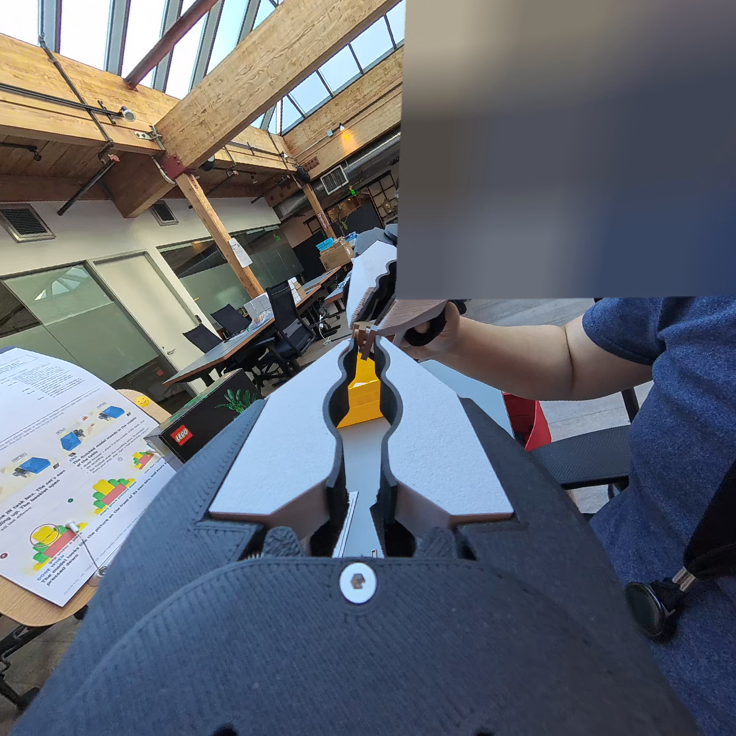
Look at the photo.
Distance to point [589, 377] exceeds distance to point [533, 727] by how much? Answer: It's 0.34 m farther away.
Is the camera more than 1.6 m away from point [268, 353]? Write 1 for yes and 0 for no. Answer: 1
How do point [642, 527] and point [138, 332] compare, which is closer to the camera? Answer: That would be point [642, 527].
